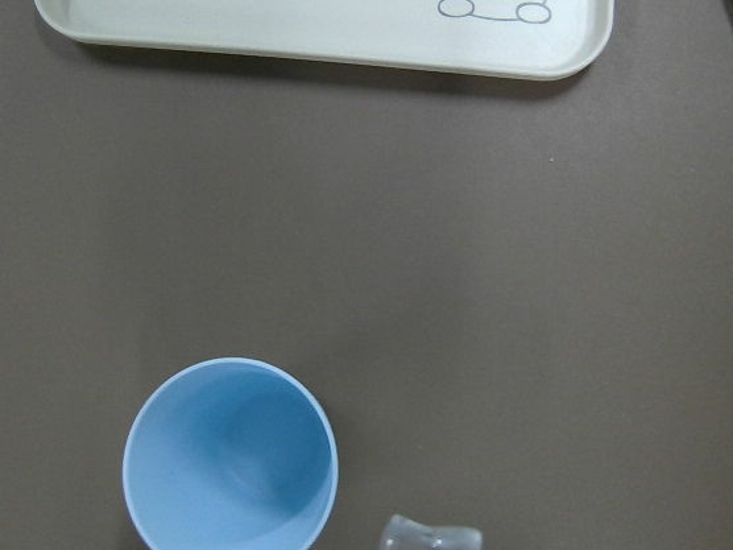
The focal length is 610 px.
Looking through the camera, pixel (389, 145) is about 12.5 inches away.
The camera is separated from pixel (521, 282) by 11.9 inches.
The segment joining pixel (247, 368) and pixel (389, 145) has a length of 5.7 inches.
The camera depth at pixel (247, 368) is 9.1 inches.
Pixel (5, 359) lies at roughly 12.1 inches from the camera.
The distance from the camera to pixel (363, 235) is 12.2 inches.
